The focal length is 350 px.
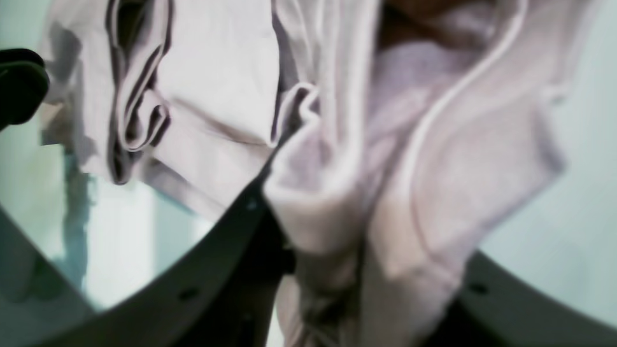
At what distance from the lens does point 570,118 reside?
109mm

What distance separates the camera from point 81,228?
0.299 metres

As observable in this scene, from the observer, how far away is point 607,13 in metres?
0.099

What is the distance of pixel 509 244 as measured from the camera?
0.396 feet

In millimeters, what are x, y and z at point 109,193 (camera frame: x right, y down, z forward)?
(-150, 15, 273)

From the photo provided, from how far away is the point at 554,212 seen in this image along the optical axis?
0.370 ft

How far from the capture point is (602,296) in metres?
0.106

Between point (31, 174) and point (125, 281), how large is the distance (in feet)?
0.604

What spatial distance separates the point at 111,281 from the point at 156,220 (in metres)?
0.078

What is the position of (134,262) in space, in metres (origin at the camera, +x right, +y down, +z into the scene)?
(-0.124, 0.063, 0.258)

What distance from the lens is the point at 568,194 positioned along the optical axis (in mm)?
110

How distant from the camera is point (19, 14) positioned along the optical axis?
370mm

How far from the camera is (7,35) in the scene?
391 millimetres

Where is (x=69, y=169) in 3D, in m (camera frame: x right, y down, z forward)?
(-0.204, -0.004, 0.310)

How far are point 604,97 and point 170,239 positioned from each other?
0.766 feet
